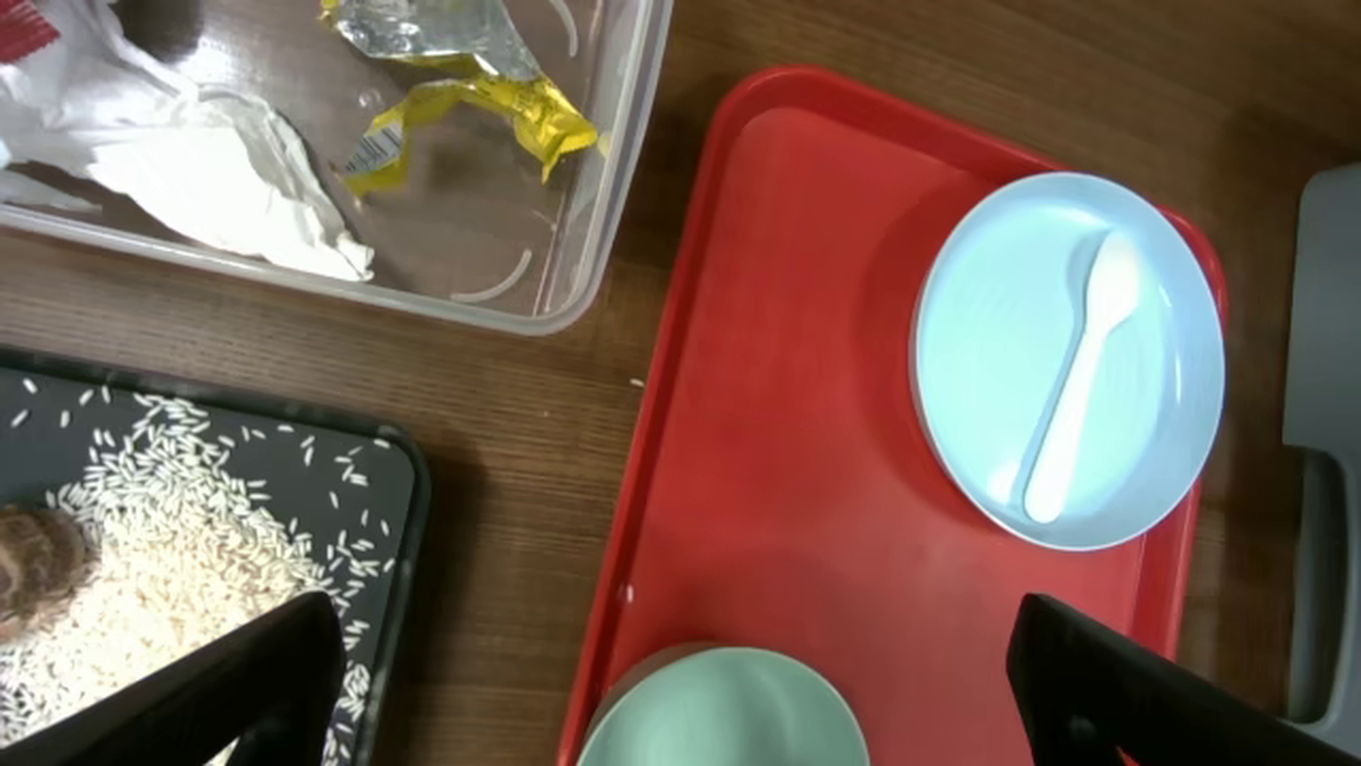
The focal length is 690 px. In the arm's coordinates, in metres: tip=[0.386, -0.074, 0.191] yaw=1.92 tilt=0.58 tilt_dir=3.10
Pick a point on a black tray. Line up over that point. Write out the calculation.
Black tray: at (45, 450)
Where the gripper would land: (559, 499)
Gap right in the image ≈ -0.183 m
Gap up in the image ≈ 0.019 m
Image right, in the arm's axes = (cos(yaw), sin(yaw)) = (cos(1.92), sin(1.92)) = (-0.342, 0.940)
Image up, in the arm's axes = (-sin(yaw), cos(yaw)) = (-0.940, -0.342)
Move = gap right · image right + gap up · image up = -0.183 · (-0.342, 0.940) + 0.019 · (-0.940, -0.342) = (0.045, -0.179) m
New position = tip + move = (0.386, -0.074) + (0.045, -0.179) = (0.431, -0.253) m
Distance to move = √(0.045² + (-0.179)²) = 0.185 m
Lined up before moving (within 0.02 m)? 0.185 ≥ 0.02, so no
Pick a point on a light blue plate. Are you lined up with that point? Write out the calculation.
Light blue plate: at (1000, 311)
Where the gripper would land: (559, 499)
Gap right in the image ≈ 0.215 m
Gap up in the image ≈ 0.092 m
Image right, in the arm's axes = (cos(yaw), sin(yaw)) = (cos(1.92), sin(1.92)) = (-0.342, 0.940)
Image up, in the arm's axes = (-sin(yaw), cos(yaw)) = (-0.940, -0.342)
Move = gap right · image right + gap up · image up = 0.215 · (-0.342, 0.940) + 0.092 · (-0.940, -0.342) = (-0.160, 0.171) m
New position = tip + move = (0.386, -0.074) + (-0.160, 0.171) = (0.226, 0.097) m
Distance to move = √((-0.160)² + 0.171²) = 0.234 m
Lined up (within 0.02 m)? 0.234 ≥ 0.02, so no
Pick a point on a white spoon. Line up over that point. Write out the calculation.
White spoon: at (1113, 277)
Where the gripper would land: (559, 499)
Gap right in the image ≈ 0.279 m
Gap up in the image ≈ 0.112 m
Image right, in the arm's axes = (cos(yaw), sin(yaw)) = (cos(1.92), sin(1.92)) = (-0.342, 0.940)
Image up, in the arm's axes = (-sin(yaw), cos(yaw)) = (-0.940, -0.342)
Move = gap right · image right + gap up · image up = 0.279 · (-0.342, 0.940) + 0.112 · (-0.940, -0.342) = (-0.201, 0.224) m
New position = tip + move = (0.386, -0.074) + (-0.201, 0.224) = (0.185, 0.150) m
Distance to move = √((-0.201)² + 0.224²) = 0.301 m
Lined up before moving (within 0.02 m)? 0.301 ≥ 0.02, so no
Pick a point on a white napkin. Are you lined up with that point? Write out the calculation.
White napkin: at (192, 147)
Where the gripper would land: (559, 499)
Gap right in the image ≈ -0.132 m
Gap up in the image ≈ 0.125 m
Image right, in the arm's axes = (cos(yaw), sin(yaw)) = (cos(1.92), sin(1.92)) = (-0.342, 0.940)
Image up, in the arm's axes = (-sin(yaw), cos(yaw)) = (-0.940, -0.342)
Move = gap right · image right + gap up · image up = -0.132 · (-0.342, 0.940) + 0.125 · (-0.940, -0.342) = (-0.072, -0.167) m
New position = tip + move = (0.386, -0.074) + (-0.072, -0.167) = (0.314, -0.241) m
Distance to move = √((-0.072)² + (-0.167)²) = 0.182 m
Lined up (within 0.02 m)? 0.182 ≥ 0.02, so no
